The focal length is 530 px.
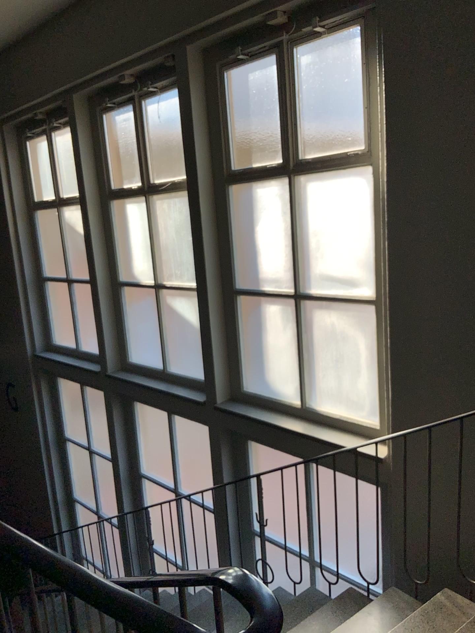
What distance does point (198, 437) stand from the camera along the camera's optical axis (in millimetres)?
4730

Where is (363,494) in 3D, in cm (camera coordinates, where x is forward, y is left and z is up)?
(370, -87, -126)

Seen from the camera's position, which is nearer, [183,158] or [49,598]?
[49,598]

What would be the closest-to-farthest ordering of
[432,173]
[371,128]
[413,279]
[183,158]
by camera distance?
1. [432,173]
2. [413,279]
3. [371,128]
4. [183,158]

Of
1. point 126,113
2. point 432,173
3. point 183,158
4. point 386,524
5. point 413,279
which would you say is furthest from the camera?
point 126,113

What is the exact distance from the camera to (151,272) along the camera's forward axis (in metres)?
4.96

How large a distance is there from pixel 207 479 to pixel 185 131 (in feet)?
9.51

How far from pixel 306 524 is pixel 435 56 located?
2747 mm

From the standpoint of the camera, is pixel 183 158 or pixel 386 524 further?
pixel 183 158

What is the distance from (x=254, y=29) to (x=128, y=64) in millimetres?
1280

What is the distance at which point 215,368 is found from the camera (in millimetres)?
4289

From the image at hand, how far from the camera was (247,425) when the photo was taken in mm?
4078

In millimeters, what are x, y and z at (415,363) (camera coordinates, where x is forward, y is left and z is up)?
(2889, -965, -266)

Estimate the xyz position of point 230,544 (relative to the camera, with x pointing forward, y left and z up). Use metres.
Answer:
(4.46, 0.07, -1.93)

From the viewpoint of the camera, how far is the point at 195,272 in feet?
13.9

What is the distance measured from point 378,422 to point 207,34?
2.83 meters

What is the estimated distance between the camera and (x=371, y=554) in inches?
140

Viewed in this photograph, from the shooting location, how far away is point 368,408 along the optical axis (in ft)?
11.6

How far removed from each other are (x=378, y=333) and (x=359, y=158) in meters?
1.07

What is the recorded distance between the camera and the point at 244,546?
4344 mm

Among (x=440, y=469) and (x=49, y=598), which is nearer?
(x=49, y=598)

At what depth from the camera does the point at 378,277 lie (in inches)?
116

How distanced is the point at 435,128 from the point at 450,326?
3.21 feet
